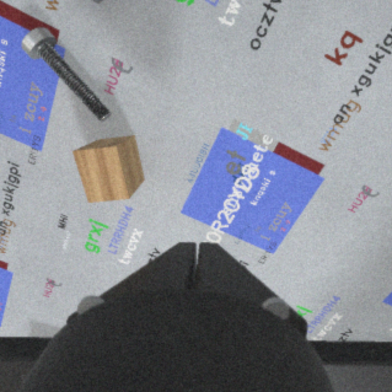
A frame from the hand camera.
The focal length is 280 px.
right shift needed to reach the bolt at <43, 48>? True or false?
false

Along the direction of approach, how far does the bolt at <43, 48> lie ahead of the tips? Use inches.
2.3 inches.

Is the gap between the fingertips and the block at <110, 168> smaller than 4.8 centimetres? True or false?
false

